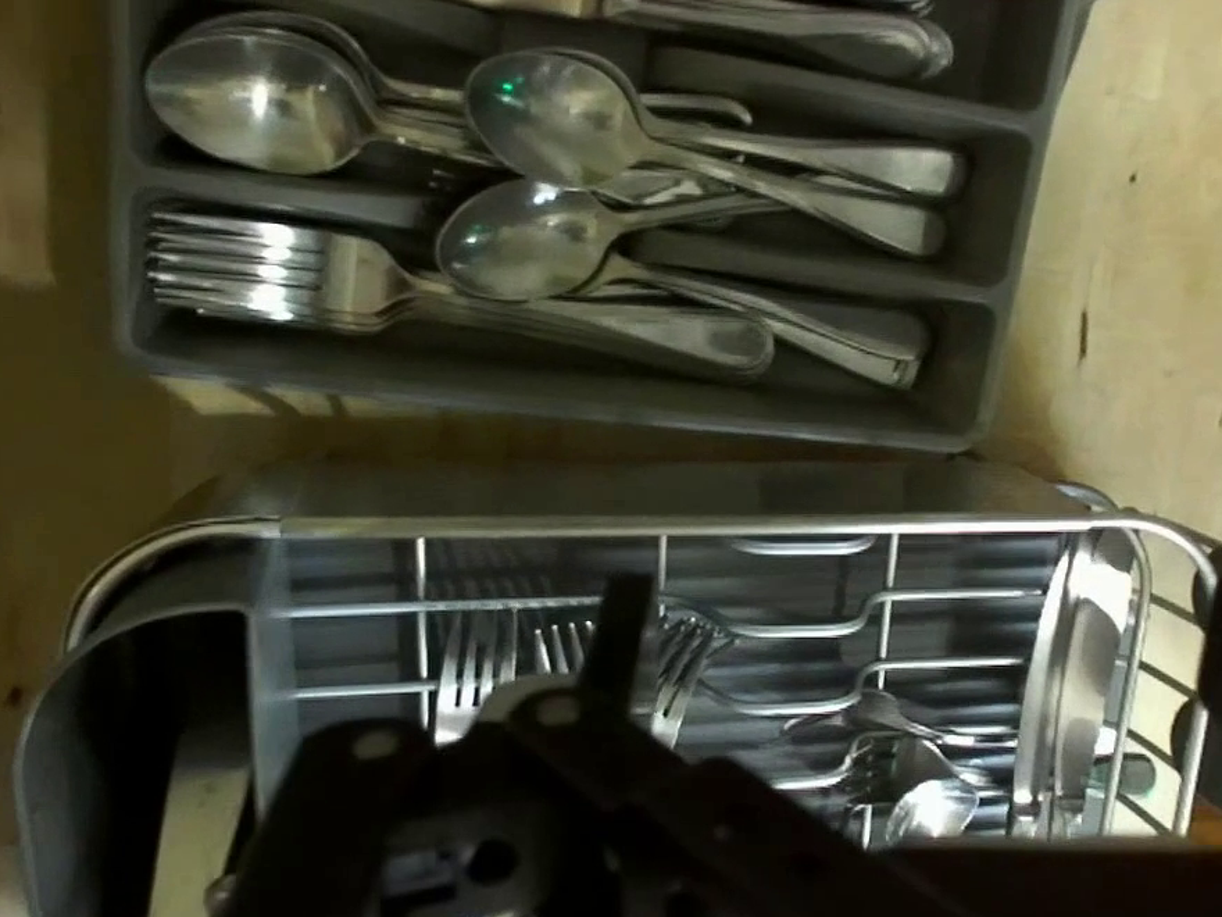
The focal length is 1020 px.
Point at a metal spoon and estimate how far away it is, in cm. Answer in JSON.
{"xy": [554, 113], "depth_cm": 33.3}
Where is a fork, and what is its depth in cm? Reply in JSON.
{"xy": [240, 268], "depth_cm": 33.7}
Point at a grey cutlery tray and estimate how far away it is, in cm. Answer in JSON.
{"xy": [431, 366], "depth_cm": 37.1}
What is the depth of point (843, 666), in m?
0.405
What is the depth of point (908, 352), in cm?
41.4
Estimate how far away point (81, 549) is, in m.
0.371
